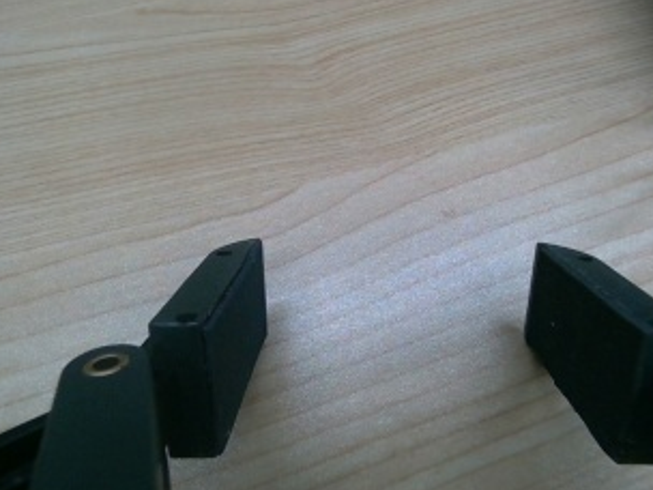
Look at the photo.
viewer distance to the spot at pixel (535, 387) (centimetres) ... 10.2
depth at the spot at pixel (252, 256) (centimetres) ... 8.9
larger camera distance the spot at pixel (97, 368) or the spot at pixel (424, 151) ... spot at pixel (424, 151)
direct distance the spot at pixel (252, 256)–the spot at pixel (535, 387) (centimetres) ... 6.9
